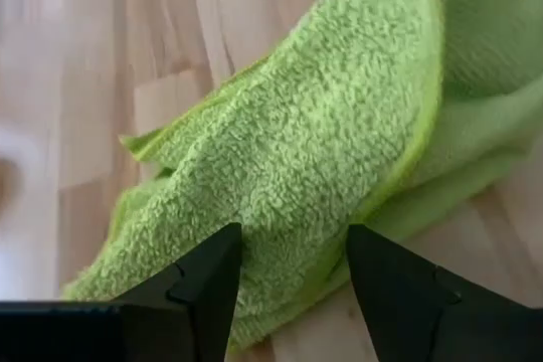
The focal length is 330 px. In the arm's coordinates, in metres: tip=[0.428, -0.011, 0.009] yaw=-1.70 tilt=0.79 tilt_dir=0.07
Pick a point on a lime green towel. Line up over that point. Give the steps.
Lime green towel: pixel (290, 181)
Going straight down, the gripper lands at: (300, 240)
Error right in the picture ≈ -0.001 m
Error up in the picture ≈ 0.015 m
Picture right, in the arm's axes = (cos(yaw), sin(yaw)) = (cos(-1.70), sin(-1.70)) = (-0.129, -0.992)
Picture up, in the arm's axes = (-sin(yaw), cos(yaw)) = (0.992, -0.129)
Move = error right × picture right + error up × picture up = -0.001 × (-0.129, -0.992) + 0.015 × (0.992, -0.129) = (0.015, -0.001) m
Target = tip + move = (0.428, -0.011) + (0.015, -0.001) = (0.443, -0.012) m
Distance to move = √(0.015² + (-0.001)²) = 0.015 m
Lined up already (within 0.02 m)? 0.015 < 0.02, so yes
